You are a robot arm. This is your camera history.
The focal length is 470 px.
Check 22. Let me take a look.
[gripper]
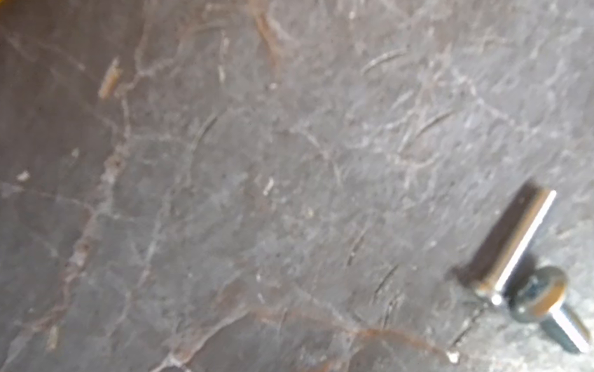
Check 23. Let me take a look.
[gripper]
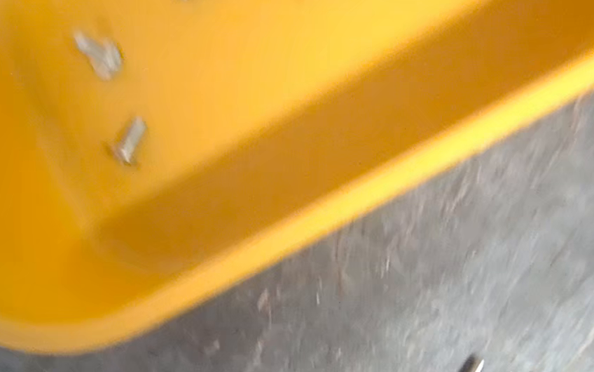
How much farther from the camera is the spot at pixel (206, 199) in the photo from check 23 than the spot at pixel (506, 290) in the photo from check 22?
0.097 m.
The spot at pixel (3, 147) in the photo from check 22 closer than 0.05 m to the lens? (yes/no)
No.
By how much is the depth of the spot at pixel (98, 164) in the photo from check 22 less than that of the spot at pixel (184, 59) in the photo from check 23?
0.096 m.
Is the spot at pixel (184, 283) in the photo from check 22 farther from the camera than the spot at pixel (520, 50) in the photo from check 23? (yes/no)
No.
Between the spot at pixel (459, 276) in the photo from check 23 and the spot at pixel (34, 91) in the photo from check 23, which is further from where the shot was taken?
The spot at pixel (34, 91) in the photo from check 23.
